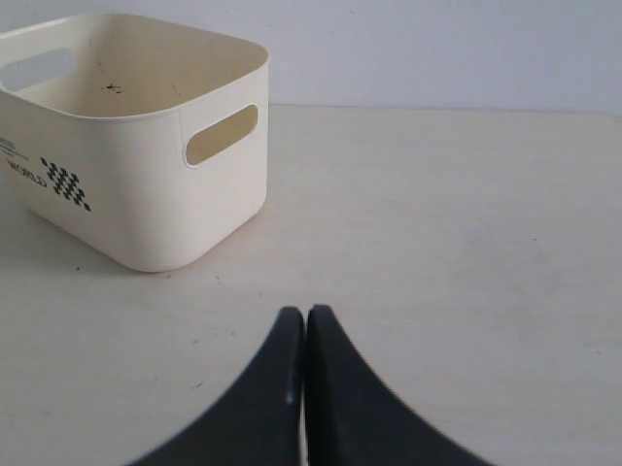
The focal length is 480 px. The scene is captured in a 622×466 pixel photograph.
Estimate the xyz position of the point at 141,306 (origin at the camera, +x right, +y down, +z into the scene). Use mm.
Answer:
(-122, 69, 351)

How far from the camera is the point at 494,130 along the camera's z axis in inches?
23.23

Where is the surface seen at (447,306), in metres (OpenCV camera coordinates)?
(0.100, 0.068, 0.349)

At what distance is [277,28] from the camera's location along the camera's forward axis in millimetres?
606

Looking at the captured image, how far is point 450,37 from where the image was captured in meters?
0.592

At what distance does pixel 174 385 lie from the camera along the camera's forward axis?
29.6cm

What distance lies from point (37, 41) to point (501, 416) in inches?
19.88

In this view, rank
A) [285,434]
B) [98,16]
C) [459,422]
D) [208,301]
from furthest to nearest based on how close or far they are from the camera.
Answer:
1. [98,16]
2. [208,301]
3. [459,422]
4. [285,434]

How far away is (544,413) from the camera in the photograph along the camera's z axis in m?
0.281

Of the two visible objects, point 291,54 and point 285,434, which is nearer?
point 285,434

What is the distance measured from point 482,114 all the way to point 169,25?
0.401 metres

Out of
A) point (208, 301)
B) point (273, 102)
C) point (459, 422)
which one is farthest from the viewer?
point (273, 102)

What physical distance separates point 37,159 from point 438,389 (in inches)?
12.98

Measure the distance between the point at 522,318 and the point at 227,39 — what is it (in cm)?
32.9

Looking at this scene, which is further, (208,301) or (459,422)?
(208,301)

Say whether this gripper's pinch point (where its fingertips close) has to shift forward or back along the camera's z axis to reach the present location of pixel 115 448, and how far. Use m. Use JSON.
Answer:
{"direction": "forward", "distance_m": 0.145}

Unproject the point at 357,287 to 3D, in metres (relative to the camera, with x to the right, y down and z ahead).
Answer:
(0.036, 0.058, 0.365)

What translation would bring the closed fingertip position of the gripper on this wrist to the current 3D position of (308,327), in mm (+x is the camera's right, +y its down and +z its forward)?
(-2, -8, -15)

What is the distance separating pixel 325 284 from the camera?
1.204 ft

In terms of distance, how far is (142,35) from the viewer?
0.502m

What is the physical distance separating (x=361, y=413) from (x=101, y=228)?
1.117 feet

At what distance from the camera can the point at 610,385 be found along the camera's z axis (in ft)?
0.970

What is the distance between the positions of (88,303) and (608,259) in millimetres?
407

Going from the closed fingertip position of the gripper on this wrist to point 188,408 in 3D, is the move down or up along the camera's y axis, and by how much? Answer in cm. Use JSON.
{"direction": "down", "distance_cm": 8.2}

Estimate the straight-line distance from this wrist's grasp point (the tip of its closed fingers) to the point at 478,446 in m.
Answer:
0.195

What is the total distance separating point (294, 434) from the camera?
0.069 metres

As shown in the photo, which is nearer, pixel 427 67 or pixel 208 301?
pixel 208 301
